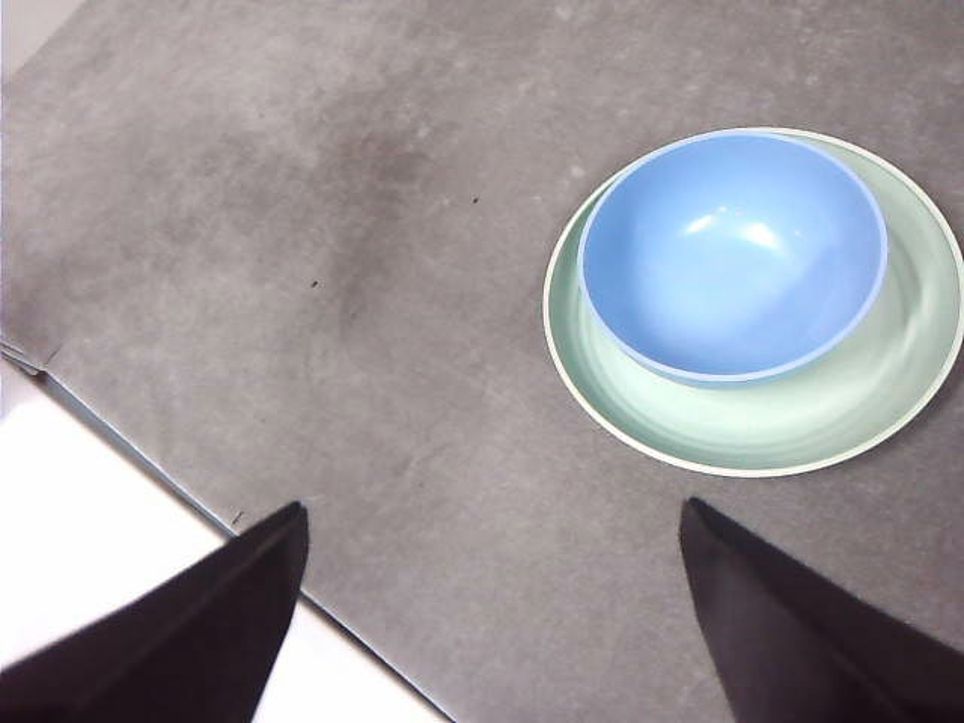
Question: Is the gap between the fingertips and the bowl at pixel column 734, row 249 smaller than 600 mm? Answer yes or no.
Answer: Yes.

